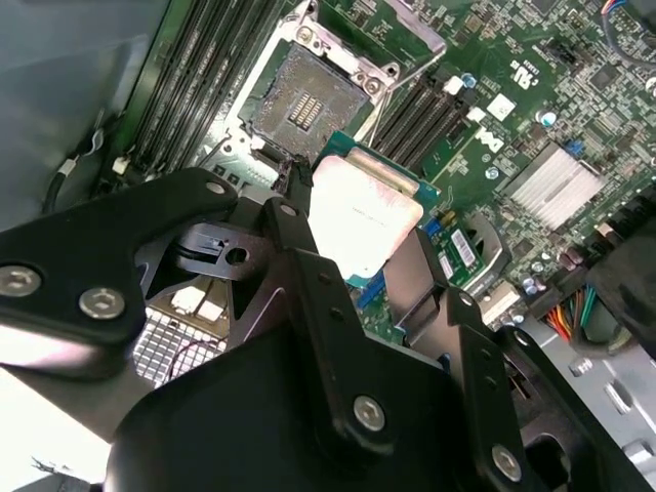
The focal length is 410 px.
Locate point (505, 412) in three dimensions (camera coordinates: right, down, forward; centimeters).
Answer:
(3.7, 3.5, 8.3)

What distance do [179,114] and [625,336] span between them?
0.987 ft

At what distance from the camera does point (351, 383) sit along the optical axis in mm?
68

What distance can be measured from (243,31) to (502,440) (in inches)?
8.82

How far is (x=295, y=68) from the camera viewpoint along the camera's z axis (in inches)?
9.01

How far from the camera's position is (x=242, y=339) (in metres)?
0.101

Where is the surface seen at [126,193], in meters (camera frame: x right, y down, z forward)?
(-0.044, -0.011, 0.089)

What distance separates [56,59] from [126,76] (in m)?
0.083

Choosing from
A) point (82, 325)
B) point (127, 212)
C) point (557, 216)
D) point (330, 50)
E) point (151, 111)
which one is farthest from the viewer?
point (557, 216)

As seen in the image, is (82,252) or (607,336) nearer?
(82,252)

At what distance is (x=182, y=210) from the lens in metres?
0.094

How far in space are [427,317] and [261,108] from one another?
16.9 cm

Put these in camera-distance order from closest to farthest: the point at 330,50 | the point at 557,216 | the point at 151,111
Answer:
the point at 330,50, the point at 151,111, the point at 557,216

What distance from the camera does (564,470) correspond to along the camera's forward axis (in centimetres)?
9.3

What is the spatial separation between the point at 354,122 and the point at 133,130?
13.6 cm

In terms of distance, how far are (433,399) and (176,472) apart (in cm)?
5.4

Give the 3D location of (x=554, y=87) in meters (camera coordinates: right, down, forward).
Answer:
(0.132, -0.090, 0.234)

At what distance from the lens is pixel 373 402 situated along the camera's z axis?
6.7 cm

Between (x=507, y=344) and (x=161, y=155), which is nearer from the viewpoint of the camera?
(x=507, y=344)

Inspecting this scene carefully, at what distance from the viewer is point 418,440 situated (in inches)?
2.91

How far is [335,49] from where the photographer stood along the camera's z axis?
21.9 cm

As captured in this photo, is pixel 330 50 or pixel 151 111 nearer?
pixel 330 50

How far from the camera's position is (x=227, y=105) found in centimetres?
24.0
